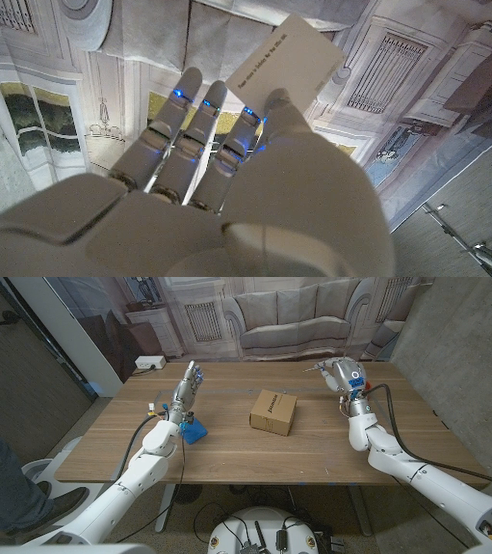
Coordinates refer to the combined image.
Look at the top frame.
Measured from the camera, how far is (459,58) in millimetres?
650

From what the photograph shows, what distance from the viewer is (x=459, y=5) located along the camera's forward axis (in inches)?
22.20

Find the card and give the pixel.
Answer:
(291, 62)

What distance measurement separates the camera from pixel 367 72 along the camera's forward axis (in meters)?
0.617

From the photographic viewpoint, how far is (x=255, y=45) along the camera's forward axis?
498 mm

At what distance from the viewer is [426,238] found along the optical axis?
170.9 cm

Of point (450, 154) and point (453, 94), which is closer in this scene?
point (453, 94)

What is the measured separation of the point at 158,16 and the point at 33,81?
0.337 meters

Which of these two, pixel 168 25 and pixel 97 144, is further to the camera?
pixel 97 144

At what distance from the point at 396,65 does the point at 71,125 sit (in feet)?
2.893

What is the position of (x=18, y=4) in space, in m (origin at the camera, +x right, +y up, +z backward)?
(-0.448, 0.241, -0.412)

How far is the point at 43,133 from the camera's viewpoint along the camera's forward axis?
1.808ft

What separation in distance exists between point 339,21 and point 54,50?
2.099 feet

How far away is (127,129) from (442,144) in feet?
3.539

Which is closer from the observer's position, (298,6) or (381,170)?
(298,6)

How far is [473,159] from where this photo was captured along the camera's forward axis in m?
0.887

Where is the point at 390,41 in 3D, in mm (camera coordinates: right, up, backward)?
(359, 220, -582)

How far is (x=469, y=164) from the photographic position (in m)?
0.900
